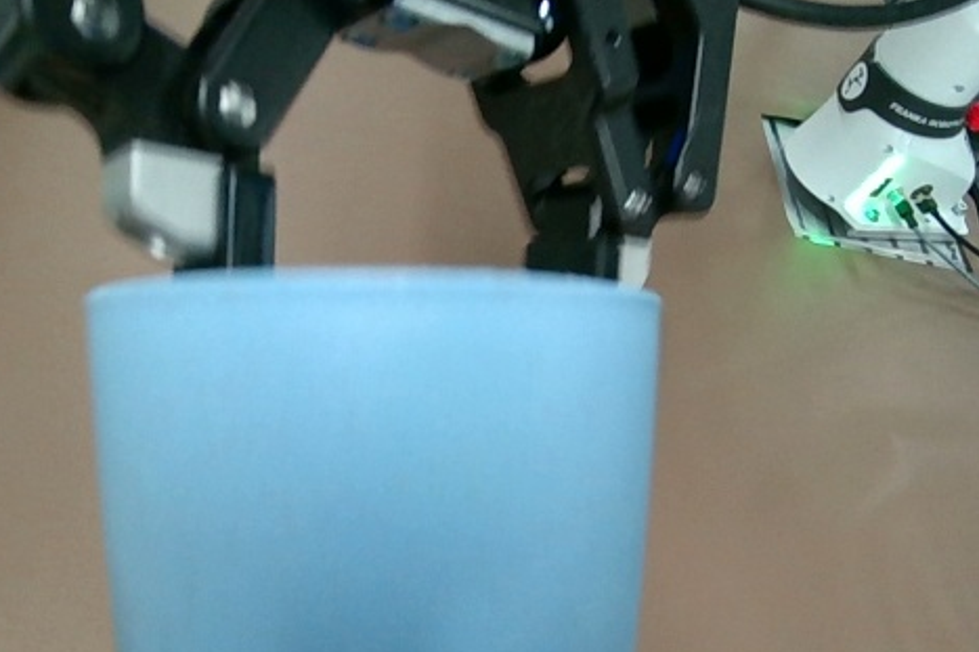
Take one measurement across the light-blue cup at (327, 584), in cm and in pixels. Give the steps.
Physical size ≈ 6.3 cm
Opposite edges: (112, 584), (640, 584)
Size in pixels = 640 − 112 = 528 px
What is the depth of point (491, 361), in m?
0.08
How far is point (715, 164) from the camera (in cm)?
20.0
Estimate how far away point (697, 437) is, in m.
0.69
